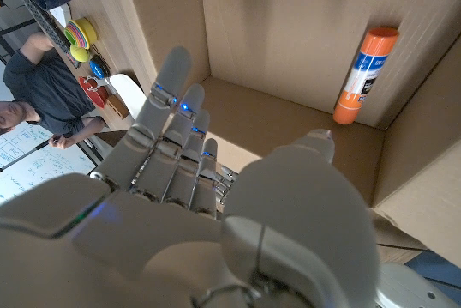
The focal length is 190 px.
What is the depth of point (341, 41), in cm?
23.0
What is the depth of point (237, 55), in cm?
32.4
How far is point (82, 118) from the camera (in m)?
1.238
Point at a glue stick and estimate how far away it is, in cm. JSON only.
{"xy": [366, 72], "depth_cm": 21.6}
